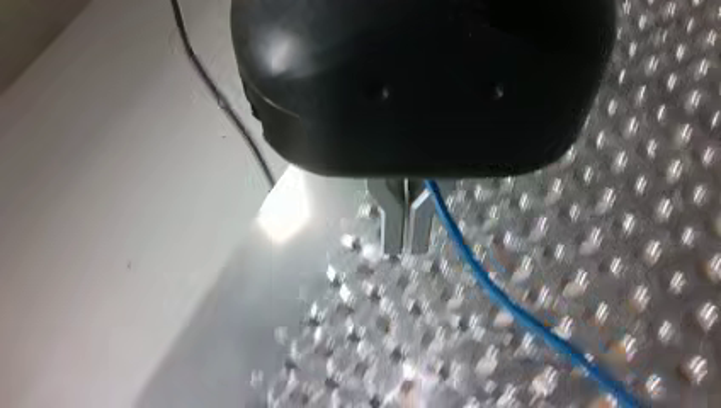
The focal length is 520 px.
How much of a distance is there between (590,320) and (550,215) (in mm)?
47

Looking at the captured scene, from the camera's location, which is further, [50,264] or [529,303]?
[50,264]

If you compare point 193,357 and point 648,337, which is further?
point 193,357

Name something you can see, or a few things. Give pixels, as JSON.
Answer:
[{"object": "cable", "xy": [492, 294]}]

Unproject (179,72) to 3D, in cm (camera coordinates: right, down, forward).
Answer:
(-59.5, -47.1, 165.0)

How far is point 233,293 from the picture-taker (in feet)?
0.78

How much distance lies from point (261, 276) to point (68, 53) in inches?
86.46

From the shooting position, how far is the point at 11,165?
1.70 metres

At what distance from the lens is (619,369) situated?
0.560 feet

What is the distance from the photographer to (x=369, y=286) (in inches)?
8.59

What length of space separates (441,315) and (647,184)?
0.10 meters

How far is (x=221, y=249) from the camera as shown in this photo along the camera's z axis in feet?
3.87

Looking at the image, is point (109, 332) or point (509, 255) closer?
point (509, 255)

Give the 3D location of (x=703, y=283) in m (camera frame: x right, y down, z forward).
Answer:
(0.116, 0.022, 0.178)

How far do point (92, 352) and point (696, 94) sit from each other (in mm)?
1211

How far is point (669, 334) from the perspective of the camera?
0.17 metres

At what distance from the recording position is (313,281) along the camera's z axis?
228mm

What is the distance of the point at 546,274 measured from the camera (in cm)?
19.7
